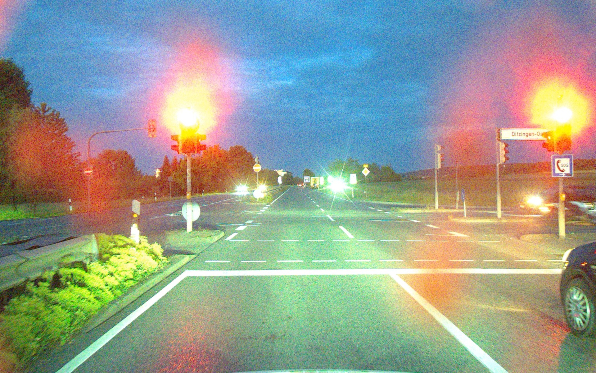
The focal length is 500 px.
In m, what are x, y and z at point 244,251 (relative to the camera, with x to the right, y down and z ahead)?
(-1.33, 1.48, 11.37)

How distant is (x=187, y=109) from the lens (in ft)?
48.0

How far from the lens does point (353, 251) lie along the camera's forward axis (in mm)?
11454

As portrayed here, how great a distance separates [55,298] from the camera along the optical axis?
17.0 feet

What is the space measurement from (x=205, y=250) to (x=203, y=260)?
59.5 inches

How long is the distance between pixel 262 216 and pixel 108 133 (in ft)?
67.2

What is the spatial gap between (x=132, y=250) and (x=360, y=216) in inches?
708

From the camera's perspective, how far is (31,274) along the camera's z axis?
537 centimetres

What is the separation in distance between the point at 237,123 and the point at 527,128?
22.4 m

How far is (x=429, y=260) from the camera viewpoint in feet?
32.8

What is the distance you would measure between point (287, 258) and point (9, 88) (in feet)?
128

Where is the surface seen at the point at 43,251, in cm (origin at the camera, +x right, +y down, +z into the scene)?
(-293, 73, 567)

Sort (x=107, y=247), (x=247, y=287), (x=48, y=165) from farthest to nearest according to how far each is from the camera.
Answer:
(x=48, y=165) → (x=107, y=247) → (x=247, y=287)

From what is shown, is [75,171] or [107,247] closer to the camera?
[107,247]

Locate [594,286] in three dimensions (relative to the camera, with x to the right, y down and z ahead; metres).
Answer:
(2.89, 0.97, 4.97)

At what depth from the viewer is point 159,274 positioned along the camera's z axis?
25.9 ft

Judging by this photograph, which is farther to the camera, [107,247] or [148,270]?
[107,247]

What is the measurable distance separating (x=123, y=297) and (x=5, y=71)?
40.9 m

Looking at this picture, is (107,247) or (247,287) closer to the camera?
(247,287)

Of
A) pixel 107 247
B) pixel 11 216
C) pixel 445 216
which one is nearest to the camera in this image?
pixel 107 247

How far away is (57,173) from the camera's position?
41.4m

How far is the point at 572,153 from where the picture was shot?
1420 centimetres

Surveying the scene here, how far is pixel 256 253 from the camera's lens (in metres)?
11.1
